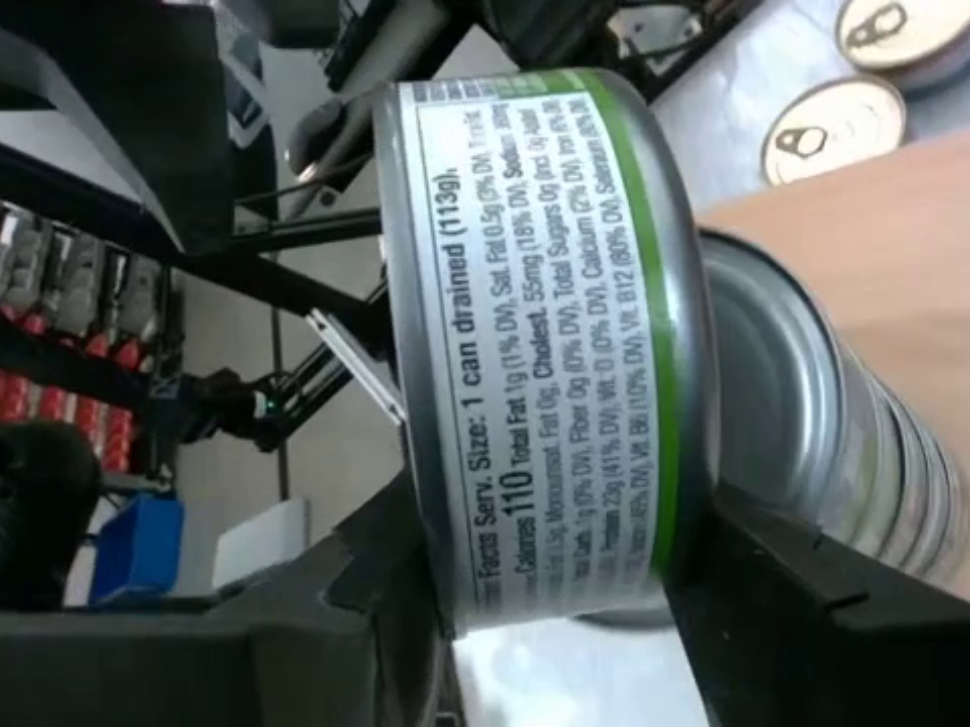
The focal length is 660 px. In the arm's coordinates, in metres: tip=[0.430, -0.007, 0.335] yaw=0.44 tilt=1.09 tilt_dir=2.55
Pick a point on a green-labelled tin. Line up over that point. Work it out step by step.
Green-labelled tin: pixel (548, 342)
Spot straight below the gripper: (900, 608)
Offset right in the picture ≈ 0.025 m (measured in the arm's xy plane; from this camera angle, the point appears left of the landing spot)
Offset up in the picture ≈ 0.001 m
Picture right, in the arm's axes = (cos(yaw), sin(yaw)) = (cos(0.44), sin(0.44)) = (0.905, 0.426)
Picture up, in the arm's axes = (-sin(yaw), cos(yaw)) = (-0.426, 0.905)
Move = offset right × picture right + offset up × picture up = 0.025 × (0.905, 0.426) + 0.001 × (-0.426, 0.905) = (0.022, 0.012) m
Target = tip + move = (0.430, -0.007) + (0.022, 0.012) = (0.452, 0.005) m
Length of the move = √(0.022² + 0.012²) = 0.025 m
Lined up already (within 0.02 m)? 0.025 ≥ 0.02, so no
